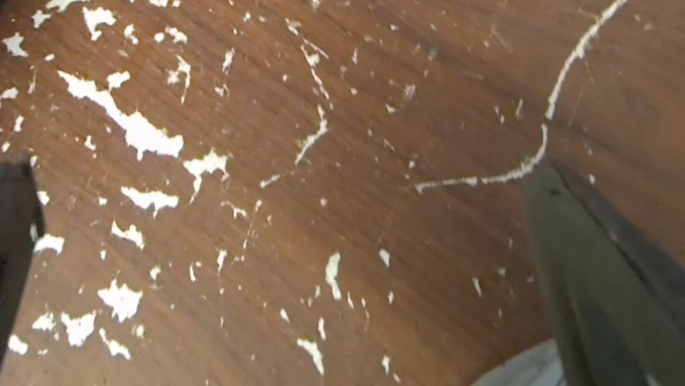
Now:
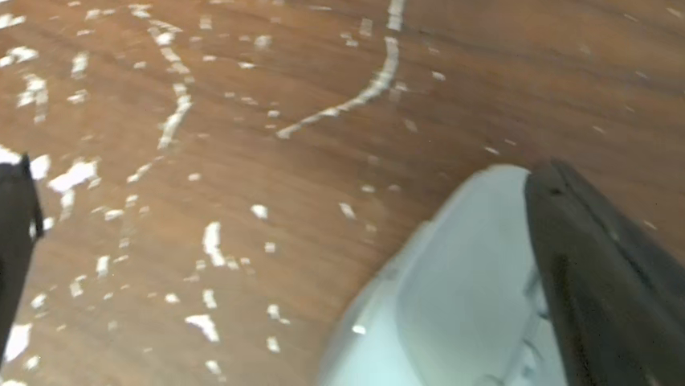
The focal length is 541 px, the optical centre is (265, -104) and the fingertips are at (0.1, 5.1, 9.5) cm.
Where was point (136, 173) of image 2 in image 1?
[267, 180]
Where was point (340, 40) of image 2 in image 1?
[492, 113]
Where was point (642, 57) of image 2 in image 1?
out of view
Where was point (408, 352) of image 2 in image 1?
out of view
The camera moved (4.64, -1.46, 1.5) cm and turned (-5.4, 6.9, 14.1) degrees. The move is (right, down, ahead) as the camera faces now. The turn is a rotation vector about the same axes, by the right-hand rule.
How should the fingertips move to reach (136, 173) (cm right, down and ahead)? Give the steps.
Match in image 1: (267, 180)
Lens distortion: small
Without the rotation = (267, 180) rotated by (5.4, -6.9, -14.1) degrees = (264, 117)
Disparity in x = 264 - 136 = 128 px
Pixels from centre = 264 - 265 = -1 px
Depth = (focal length × move right - pixels from centre × move ahead) / disparity = (541 × 4.64 - (-1) × 1.5) / 128 = (2510.24 - (-1.5)) / 128 = 2511.74 / 128 = 19.6 cm
Right of the camera ≈ -4.7 cm
Down from the camera ≈ 9.4 cm
Offset = (right, down, depth) - fingertips = (-4.7, 9.4, 19.6) - (0.1, 5.1, 9.5) = (-4.8, 4.3, 10.1) cm
Would closing now pinch that exact spot? no
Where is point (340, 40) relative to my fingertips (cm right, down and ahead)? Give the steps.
Match in image 1: (492, 113)
Lens distortion: small
Without the rotation = (492, 113) rotated by (5.4, -6.9, -14.1) degrees = (450, -1)
Disparity in x = 450 - 340 = 110 px
Pixels from centre = 450 - 265 = 185 px
Depth = (focal length × move right - pixels from centre × move ahead) / disparity = (541 × 4.64 - 185 × 1.5) / 110 = (2510.24 - 277.5) / 110 = 2232.74 / 110 = 20.3 cm
Right of the camera ≈ 2.8 cm
Down from the camera ≈ 5.1 cm
Offset = (right, down, depth) - fingertips = (2.8, 5.1, 20.3) - (0.1, 5.1, 9.5) = (2.7, 0.0, 10.8) cm
Would closing now pinch that exact spot? no
